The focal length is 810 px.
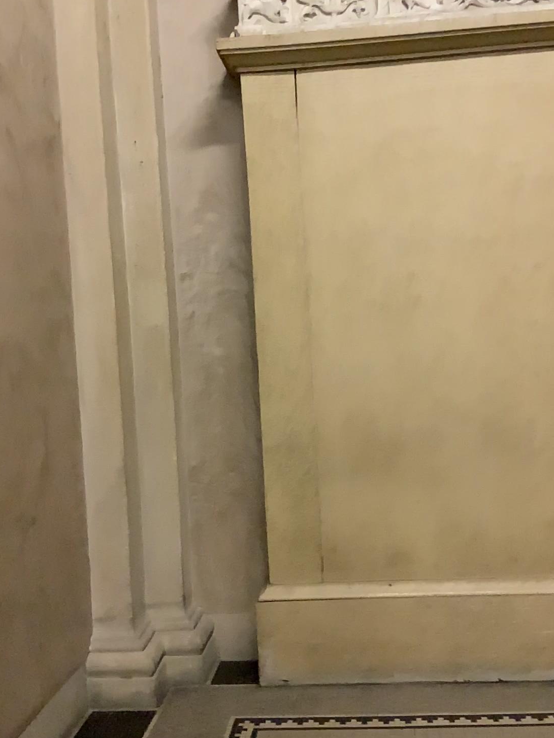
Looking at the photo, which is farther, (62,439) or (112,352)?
(112,352)

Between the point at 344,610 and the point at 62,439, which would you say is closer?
the point at 62,439

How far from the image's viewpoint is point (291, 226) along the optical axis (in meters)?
3.35

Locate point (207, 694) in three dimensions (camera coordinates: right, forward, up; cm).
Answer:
(-28, 330, -131)

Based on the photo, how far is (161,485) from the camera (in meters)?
3.57

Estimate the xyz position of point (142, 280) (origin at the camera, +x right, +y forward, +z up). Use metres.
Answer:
(-0.57, 3.49, 0.38)

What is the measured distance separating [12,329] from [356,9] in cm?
190

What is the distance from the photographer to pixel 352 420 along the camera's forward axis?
11.0ft

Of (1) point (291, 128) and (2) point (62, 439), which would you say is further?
(1) point (291, 128)

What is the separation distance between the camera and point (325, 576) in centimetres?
341

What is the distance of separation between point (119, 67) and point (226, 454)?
5.68 feet

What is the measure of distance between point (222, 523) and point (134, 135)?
1.74 meters

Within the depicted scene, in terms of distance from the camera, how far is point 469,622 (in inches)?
130

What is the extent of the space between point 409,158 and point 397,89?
282 mm

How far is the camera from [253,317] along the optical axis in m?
3.39

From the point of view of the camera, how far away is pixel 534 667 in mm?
3251

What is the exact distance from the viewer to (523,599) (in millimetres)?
3275

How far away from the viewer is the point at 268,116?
10.9ft

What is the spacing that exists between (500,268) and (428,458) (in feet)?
2.73

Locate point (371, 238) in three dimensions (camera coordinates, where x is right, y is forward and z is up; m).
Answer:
(0.39, 3.32, 0.54)

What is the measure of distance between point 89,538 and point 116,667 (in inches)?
20.6
